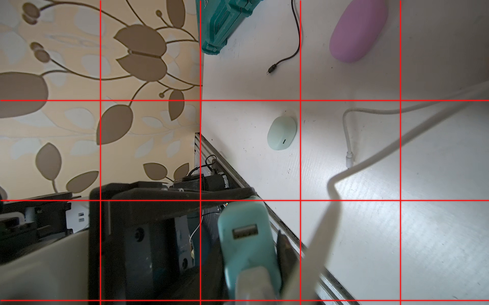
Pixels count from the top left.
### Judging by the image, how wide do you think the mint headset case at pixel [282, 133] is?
4.3cm

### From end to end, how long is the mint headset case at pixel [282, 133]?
6.2cm

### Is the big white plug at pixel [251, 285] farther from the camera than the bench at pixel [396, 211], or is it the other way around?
the bench

